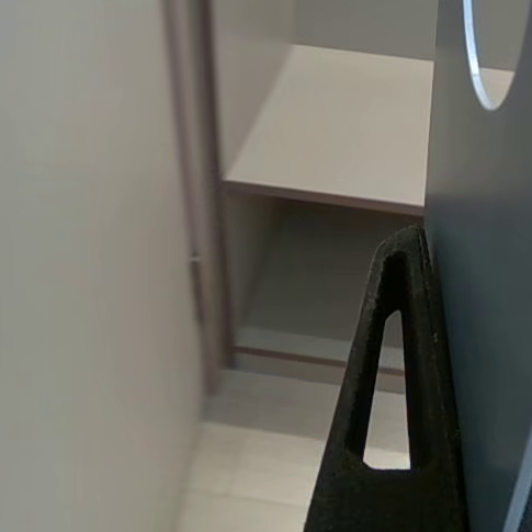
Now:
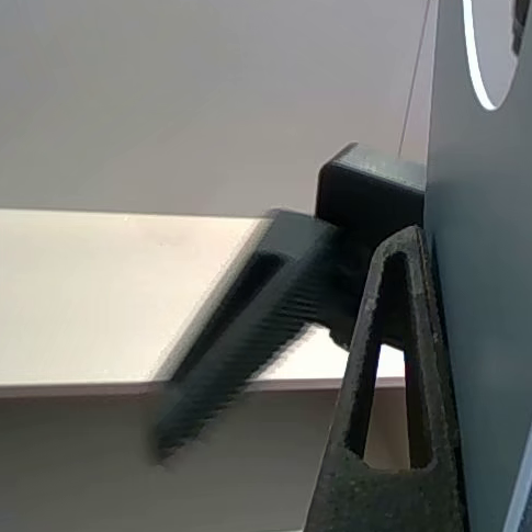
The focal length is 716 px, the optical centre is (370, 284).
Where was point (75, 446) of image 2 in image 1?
[368, 261]
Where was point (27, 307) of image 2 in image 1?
[350, 134]
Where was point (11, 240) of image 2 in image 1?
[339, 76]
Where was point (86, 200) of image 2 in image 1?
[401, 45]
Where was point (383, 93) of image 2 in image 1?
out of view
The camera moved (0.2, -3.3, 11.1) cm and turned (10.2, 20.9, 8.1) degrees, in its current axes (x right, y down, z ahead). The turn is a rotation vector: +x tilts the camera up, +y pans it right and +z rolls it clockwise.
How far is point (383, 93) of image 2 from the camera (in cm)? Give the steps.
Same point in image 1: out of view, so can't triangulate
Estimated depth: about 120.5 cm
